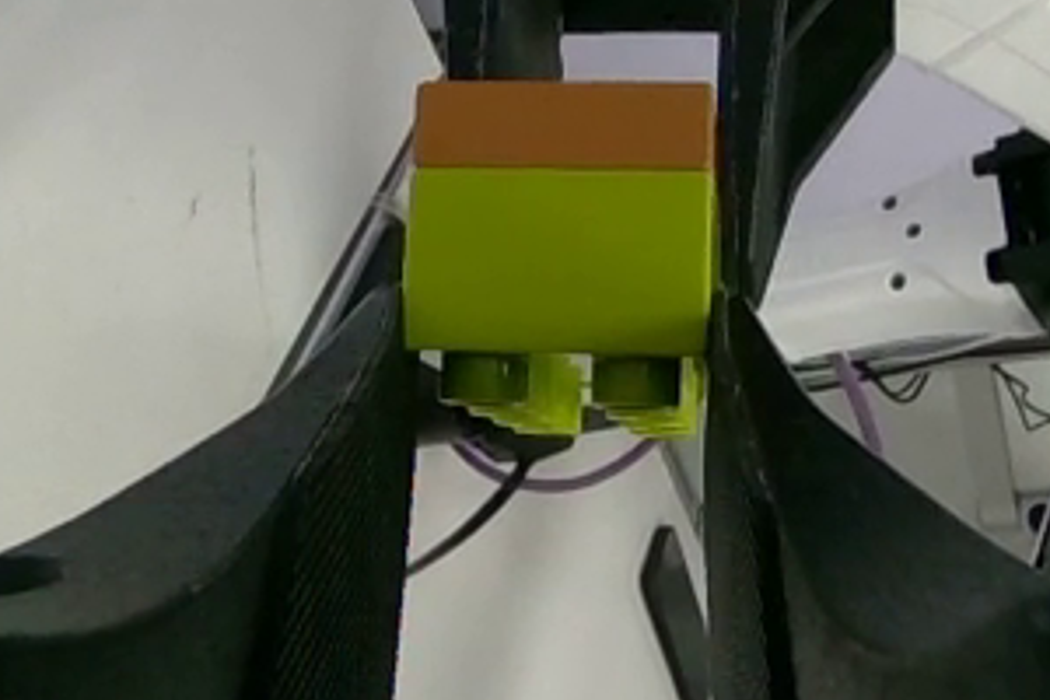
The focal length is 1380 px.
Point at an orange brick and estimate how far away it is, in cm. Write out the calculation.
Position in the image: (561, 124)
Edges: (418, 123), (712, 127)
Span in the image = √((712 − 418)² + (127 − 123)²) = 294 px
Real span ≈ 3.0 cm
Distance = focal length × real span ÷ span in the image = 1380 × 3.0 ÷ 294 = 14.1 cm
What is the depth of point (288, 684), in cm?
8.7
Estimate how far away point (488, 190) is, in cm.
13.8
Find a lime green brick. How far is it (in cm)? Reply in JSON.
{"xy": [561, 267], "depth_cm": 13.7}
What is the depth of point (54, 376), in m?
0.51
